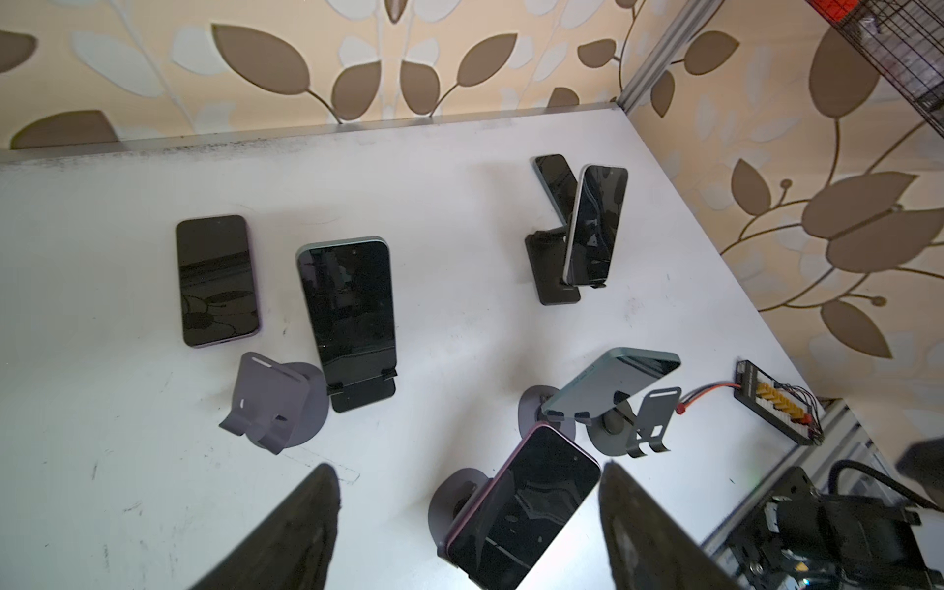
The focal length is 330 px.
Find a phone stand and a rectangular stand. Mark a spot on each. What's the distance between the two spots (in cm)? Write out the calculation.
Phone stand: pixel (280, 394), depth ~ 27.4 cm
Rectangular stand: pixel (545, 244), depth ~ 53.4 cm
Offset in the image plane ~ 31.9 cm
Depth offset = 53.4 - 27.4 = 26.0 cm
Distance = sqrt(offset in the image plane**2 + depth offset**2) = sqrt(31.9**2 + 26.0**2) = 41.2 cm
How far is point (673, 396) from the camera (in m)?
0.38
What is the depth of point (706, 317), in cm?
58.7
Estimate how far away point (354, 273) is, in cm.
27.0
